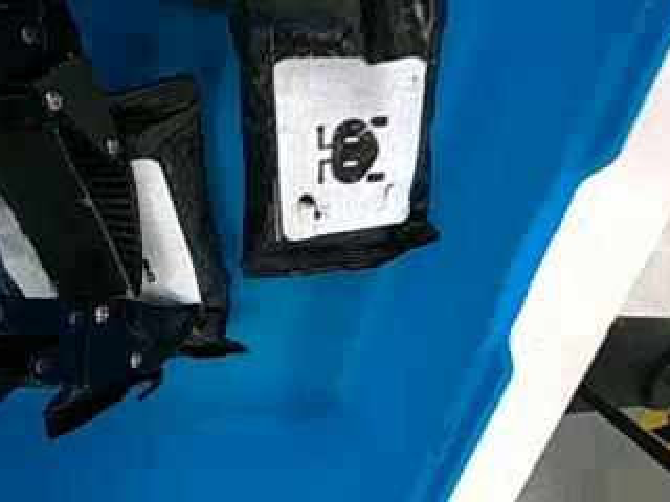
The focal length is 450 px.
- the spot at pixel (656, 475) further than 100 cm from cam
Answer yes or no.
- yes
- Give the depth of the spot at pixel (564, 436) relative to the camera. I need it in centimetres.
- 171.5 cm
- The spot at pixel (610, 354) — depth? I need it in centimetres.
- 160.9 cm
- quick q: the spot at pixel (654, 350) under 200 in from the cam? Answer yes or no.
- yes
